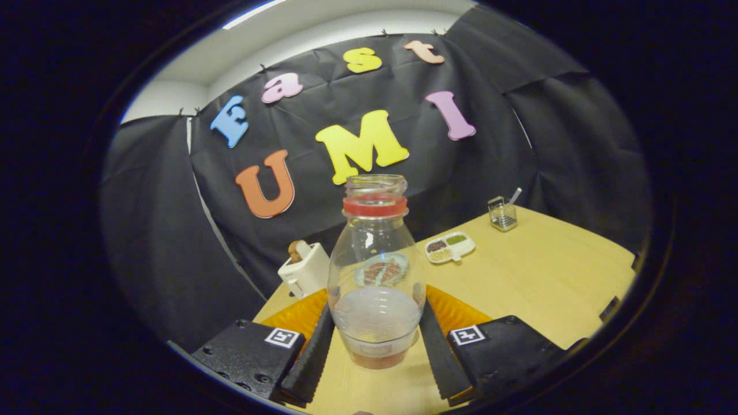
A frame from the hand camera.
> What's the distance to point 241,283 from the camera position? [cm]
Approximately 75.4 cm.
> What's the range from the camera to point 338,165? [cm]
Roughly 76.5 cm.
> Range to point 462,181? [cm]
Approximately 78.8 cm.
